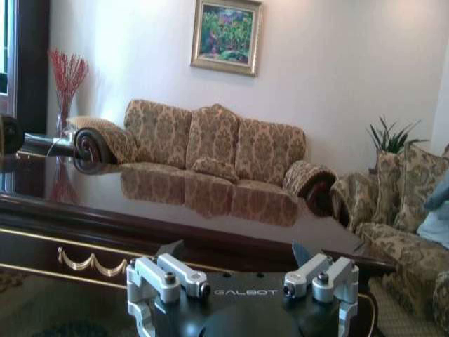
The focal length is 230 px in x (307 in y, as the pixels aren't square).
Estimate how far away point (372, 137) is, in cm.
280.1
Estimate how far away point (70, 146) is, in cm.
207.5
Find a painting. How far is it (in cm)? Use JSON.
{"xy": [226, 33], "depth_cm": 277.6}
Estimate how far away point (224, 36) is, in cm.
278.2
